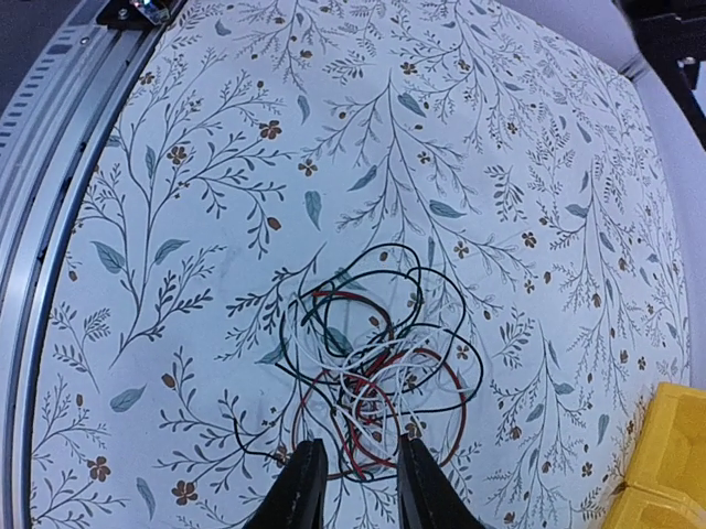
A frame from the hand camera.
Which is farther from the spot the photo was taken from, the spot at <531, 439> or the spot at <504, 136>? The spot at <504, 136> is the more distant one.
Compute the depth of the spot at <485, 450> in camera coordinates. Approximately 26.0 centimeters.
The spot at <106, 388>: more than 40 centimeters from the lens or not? no
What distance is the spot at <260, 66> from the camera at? That's 30.2 centimeters.
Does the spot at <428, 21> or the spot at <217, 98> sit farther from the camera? I'd go with the spot at <428, 21>.
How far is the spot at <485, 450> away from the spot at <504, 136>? I'd say 29.9 centimeters.
